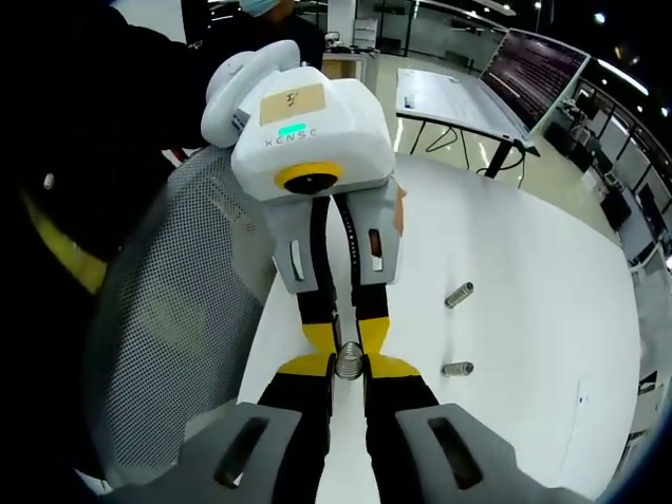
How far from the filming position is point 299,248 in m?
0.140

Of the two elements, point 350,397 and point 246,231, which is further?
point 246,231

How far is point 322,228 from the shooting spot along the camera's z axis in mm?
148

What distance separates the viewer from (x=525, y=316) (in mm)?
246

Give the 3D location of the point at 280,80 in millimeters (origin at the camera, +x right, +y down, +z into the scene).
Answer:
(-25, -75, 74)

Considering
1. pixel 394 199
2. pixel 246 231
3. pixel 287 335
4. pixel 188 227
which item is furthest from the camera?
pixel 246 231

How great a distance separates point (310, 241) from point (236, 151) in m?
0.076

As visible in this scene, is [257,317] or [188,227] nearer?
[188,227]

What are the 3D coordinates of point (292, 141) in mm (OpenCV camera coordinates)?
(-15, -37, 68)

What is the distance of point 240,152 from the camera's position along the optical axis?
7.1 centimetres

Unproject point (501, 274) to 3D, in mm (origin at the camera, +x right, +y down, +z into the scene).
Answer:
(264, 34, 287)

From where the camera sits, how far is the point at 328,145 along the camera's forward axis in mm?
69

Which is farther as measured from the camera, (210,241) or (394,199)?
(210,241)

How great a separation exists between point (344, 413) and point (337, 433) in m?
0.027

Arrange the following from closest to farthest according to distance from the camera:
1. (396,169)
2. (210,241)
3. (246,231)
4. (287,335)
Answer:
(210,241)
(287,335)
(246,231)
(396,169)

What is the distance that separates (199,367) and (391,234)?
25.2 cm

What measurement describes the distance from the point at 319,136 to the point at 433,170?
0.423 m

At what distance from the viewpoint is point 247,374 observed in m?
0.227

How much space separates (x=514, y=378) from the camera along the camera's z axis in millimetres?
199

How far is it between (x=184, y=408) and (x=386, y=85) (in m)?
2.951

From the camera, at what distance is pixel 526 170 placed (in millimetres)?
1670

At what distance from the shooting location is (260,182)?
0.278 feet

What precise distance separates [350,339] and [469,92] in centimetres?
57.7
